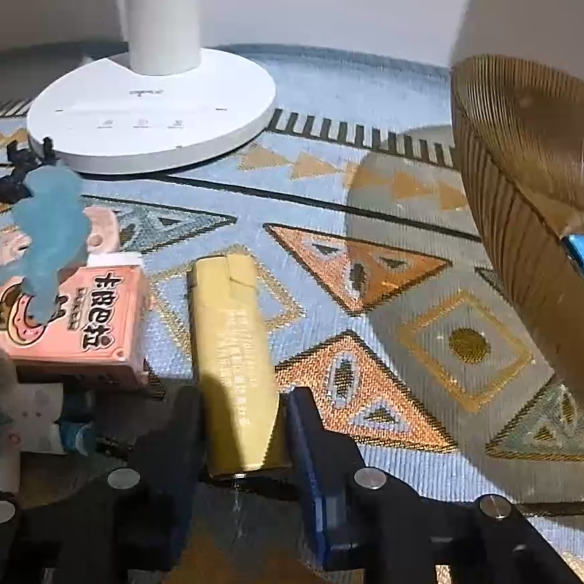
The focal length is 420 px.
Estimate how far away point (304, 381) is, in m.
0.14
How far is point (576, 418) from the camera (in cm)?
12.2
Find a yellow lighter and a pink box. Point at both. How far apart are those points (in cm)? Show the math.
Yellow lighter: at (233, 367), depth ~ 12.3 cm
Pink box: at (95, 340), depth ~ 11.9 cm
Gap across the image ~ 4.2 cm
Depth gap = 12.3 - 11.9 = 0.4 cm
Total distance = sqrt(gap across the image**2 + depth gap**2) = sqrt(4.2**2 + 0.4**2) = 4.2 cm
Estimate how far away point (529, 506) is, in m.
0.10
